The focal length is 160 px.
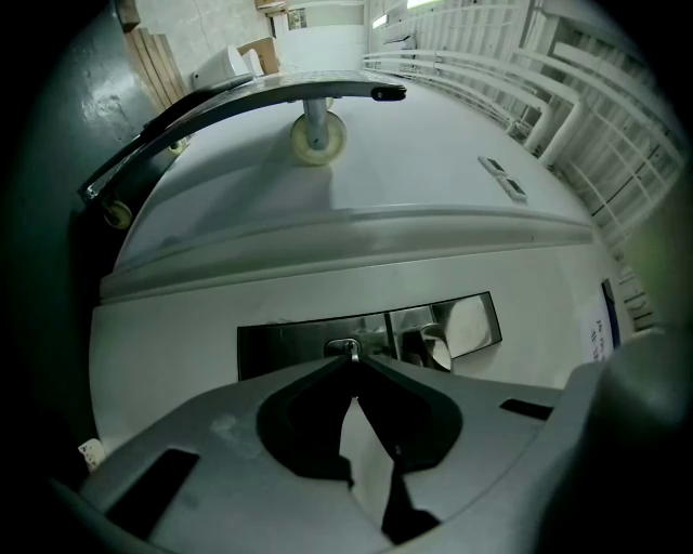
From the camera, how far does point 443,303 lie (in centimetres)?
17.3

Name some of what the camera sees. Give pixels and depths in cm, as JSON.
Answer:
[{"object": "key", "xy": [349, 347], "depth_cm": 15.7}]

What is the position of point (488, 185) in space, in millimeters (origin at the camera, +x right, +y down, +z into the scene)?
(367, -240, 318)

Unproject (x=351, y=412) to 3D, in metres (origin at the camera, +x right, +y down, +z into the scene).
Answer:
(0.002, 0.143, 0.143)

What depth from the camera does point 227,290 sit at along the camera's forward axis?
194mm

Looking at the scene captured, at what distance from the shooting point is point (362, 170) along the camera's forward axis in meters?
0.327

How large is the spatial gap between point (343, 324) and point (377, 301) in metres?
0.045

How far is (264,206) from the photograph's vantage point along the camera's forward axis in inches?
11.55

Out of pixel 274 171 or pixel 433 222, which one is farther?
pixel 274 171

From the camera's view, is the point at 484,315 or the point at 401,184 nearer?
the point at 484,315

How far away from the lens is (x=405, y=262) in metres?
0.200

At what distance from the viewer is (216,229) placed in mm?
277

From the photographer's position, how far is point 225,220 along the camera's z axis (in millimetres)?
286

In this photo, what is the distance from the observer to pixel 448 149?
0.384m

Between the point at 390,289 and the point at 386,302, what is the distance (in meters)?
0.017

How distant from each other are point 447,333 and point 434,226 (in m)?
0.166

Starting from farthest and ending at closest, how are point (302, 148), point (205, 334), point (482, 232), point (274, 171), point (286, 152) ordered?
point (286, 152) > point (274, 171) > point (302, 148) > point (482, 232) > point (205, 334)

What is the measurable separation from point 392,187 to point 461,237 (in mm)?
166
